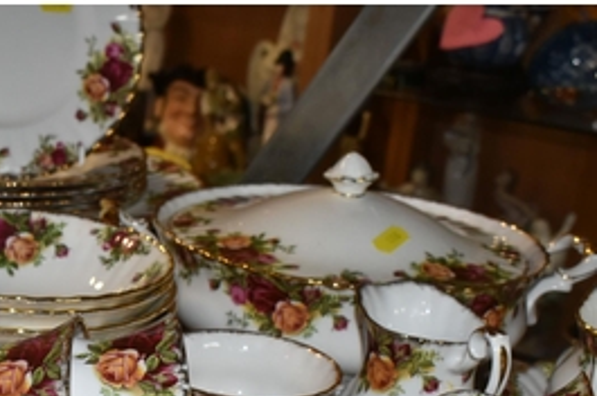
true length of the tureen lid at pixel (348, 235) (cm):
22
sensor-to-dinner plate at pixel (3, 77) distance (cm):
132
